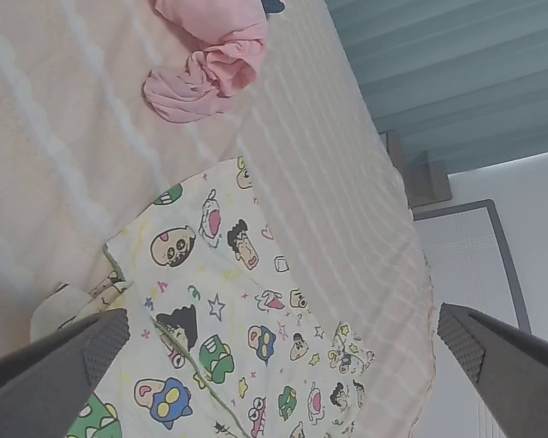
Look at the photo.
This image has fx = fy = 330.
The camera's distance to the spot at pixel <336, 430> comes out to 0.525m.
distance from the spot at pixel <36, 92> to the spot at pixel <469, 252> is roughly 1.582m
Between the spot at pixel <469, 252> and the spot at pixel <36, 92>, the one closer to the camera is the spot at pixel <36, 92>.
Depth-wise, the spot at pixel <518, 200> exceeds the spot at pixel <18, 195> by 1.218m.
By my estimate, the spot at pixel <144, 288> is 0.270m from the camera.
